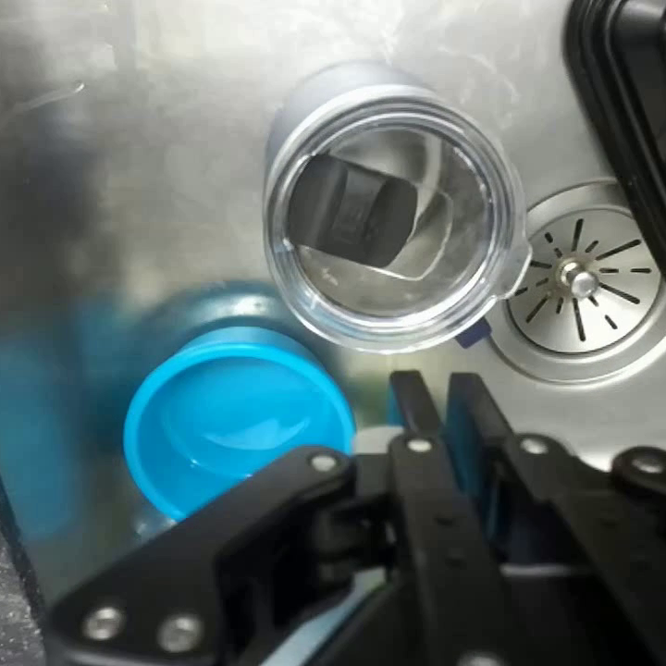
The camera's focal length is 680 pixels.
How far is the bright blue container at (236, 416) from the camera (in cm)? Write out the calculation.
Real size ≈ 11.5 cm
Edge pixels: (124, 454), (325, 373)
Apparent size = √((325 - 124)² + (454 - 373)²) = 217 px
Depth = focal length × real size / apparent size = 680 × 11.5 / 217 = 36.0 cm
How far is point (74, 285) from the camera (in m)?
0.35
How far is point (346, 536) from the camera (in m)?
0.12
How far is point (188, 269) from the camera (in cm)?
35.6
